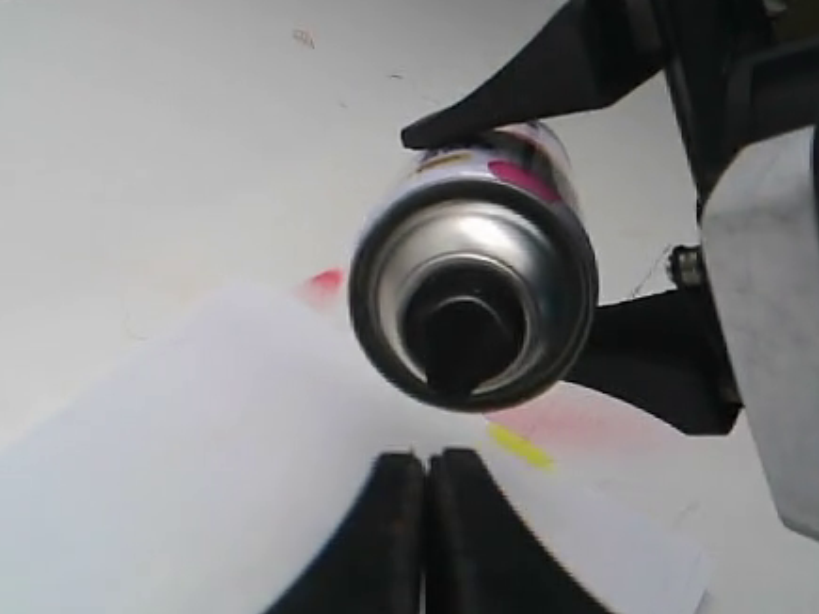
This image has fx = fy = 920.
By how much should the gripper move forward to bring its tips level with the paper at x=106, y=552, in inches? 6.2 in
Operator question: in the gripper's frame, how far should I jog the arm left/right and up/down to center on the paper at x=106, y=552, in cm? Left by 10.4 cm, down by 11.0 cm
